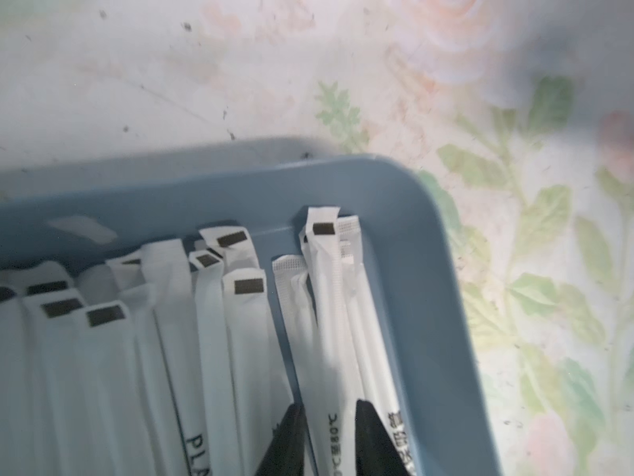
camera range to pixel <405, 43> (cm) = 15
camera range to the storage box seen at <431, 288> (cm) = 10
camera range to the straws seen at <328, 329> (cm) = 10
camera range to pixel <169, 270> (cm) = 10
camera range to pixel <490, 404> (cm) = 13
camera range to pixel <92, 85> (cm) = 11
